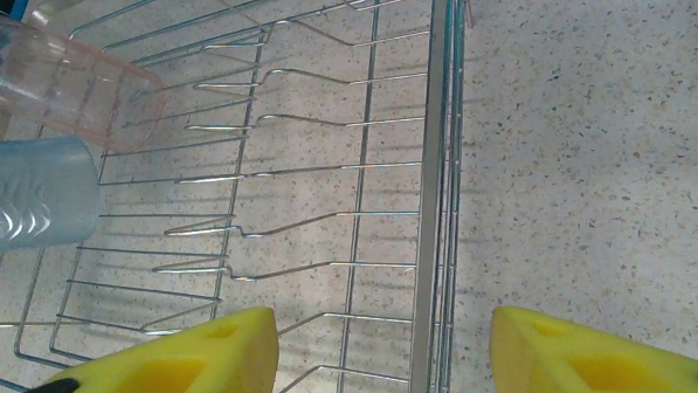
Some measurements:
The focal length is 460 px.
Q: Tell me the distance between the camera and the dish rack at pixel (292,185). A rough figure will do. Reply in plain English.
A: Close to 352 mm.
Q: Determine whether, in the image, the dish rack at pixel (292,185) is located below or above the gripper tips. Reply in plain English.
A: The dish rack at pixel (292,185) appears above the gripper tips in the image.
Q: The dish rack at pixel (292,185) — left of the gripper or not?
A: yes
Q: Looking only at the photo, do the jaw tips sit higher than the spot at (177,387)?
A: Yes.
